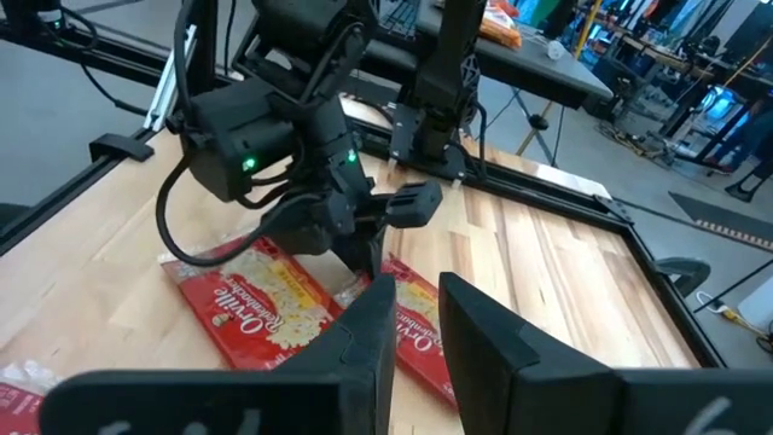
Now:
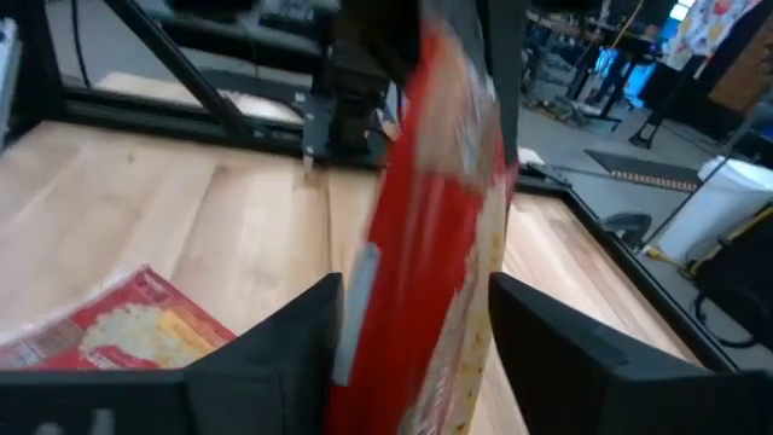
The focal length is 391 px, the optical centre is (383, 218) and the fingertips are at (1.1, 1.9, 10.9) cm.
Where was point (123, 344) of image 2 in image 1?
[248, 276]
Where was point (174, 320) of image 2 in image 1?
[281, 268]
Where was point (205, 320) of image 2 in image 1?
[302, 273]
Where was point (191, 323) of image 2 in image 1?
[292, 272]
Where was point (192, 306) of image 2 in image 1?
[293, 261]
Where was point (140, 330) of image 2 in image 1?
[259, 268]
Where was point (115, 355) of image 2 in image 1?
[243, 283]
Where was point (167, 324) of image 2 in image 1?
[276, 269]
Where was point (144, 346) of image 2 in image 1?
[261, 280]
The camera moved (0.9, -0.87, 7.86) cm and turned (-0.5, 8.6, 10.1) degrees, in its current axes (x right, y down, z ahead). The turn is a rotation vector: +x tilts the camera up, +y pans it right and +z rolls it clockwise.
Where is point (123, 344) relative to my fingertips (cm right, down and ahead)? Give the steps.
Same point in image 1: (248, 276)
Lens distortion: small
Without the rotation = (248, 276) rotated by (0.5, -8.6, -10.1) degrees = (192, 306)
Disparity in x = 192 - 123 = 69 px
Pixels from centre = 192 - 383 = -191 px
Depth = (focal length * move right - pixels from centre * move ahead) / disparity = (391 * 0.9 - (-191) * 7.86) / 69 = (351.9 - (-1501.26)) / 69 = 1853.16 / 69 = 26.9 cm
Right of the camera ≈ -18.1 cm
Down from the camera ≈ 8.7 cm
Offset = (right, down, depth) - fingertips = (-18.1, 8.7, 26.9) - (1.1, 1.9, 10.9) = (-19.2, 6.8, 16.0) cm
Is that point where the fingertips would close? no
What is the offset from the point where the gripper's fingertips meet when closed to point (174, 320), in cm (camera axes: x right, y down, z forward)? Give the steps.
Same point in image 1: (281, 268)
Lens distortion: small
Without the rotation = (281, 268) rotated by (0.5, -8.6, -10.1) degrees = (227, 290)
Disparity in x = 227 - 174 = 53 px
Pixels from centre = 227 - 383 = -156 px
Depth = (focal length * move right - pixels from centre * move ahead) / disparity = (391 * 0.9 - (-156) * 7.86) / 53 = (351.9 - (-1226.16)) / 53 = 1578.06 / 53 = 29.8 cm
Right of the camera ≈ -16.1 cm
Down from the camera ≈ 7.8 cm
Offset = (right, down, depth) - fingertips = (-16.1, 7.8, 29.8) - (1.1, 1.9, 10.9) = (-17.2, 5.9, 18.9) cm
Is that point where the fingertips would close? no
